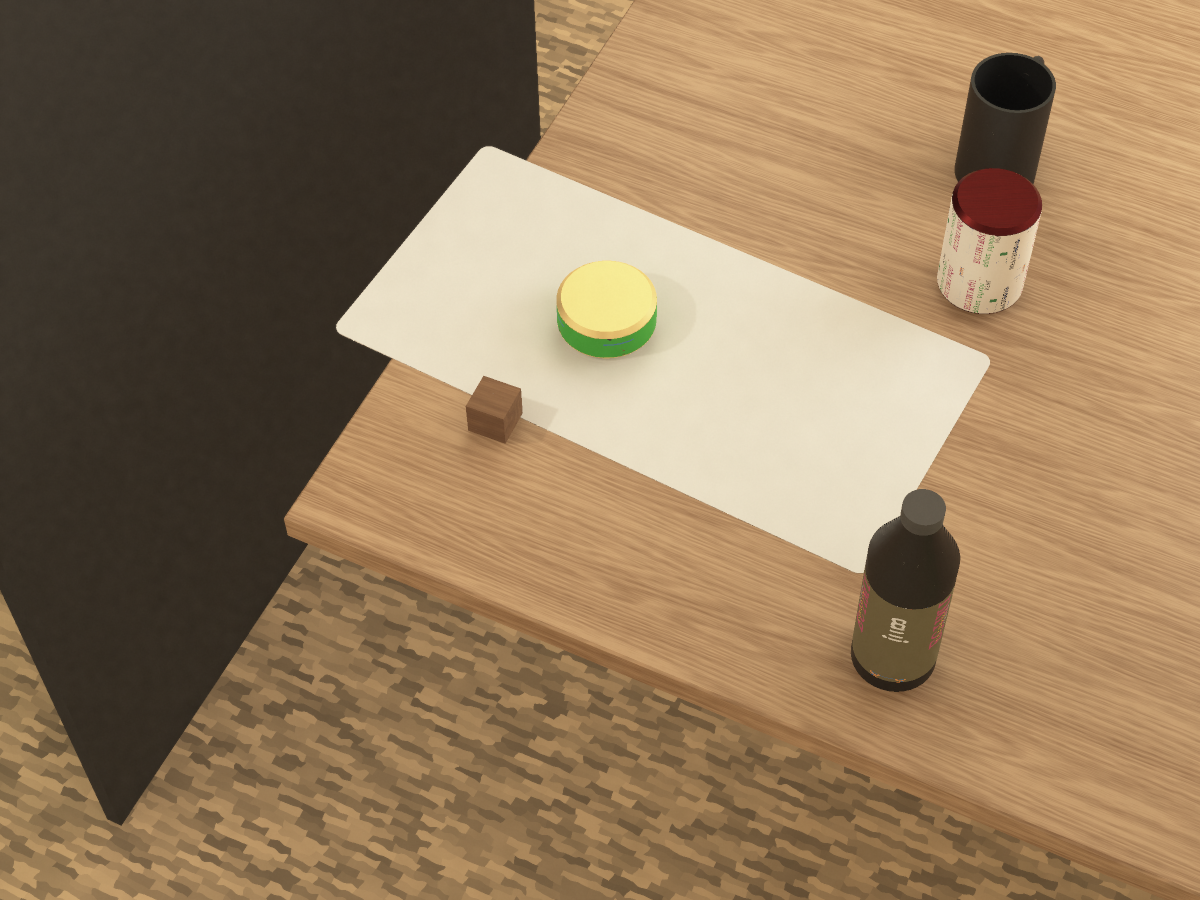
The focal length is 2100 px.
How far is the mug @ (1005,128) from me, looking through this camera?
Measured from the camera, the mug @ (1005,128) is 1.80 m away.
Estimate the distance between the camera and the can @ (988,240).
The distance between the lens and the can @ (988,240) is 1.72 m.
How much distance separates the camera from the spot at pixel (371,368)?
The spot at pixel (371,368) sits 2.70 m from the camera.
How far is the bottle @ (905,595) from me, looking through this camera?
Measured from the camera, the bottle @ (905,595) is 1.47 m away.
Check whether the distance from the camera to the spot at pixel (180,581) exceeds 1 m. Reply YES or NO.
YES
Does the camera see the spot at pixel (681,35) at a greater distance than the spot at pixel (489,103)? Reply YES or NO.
NO
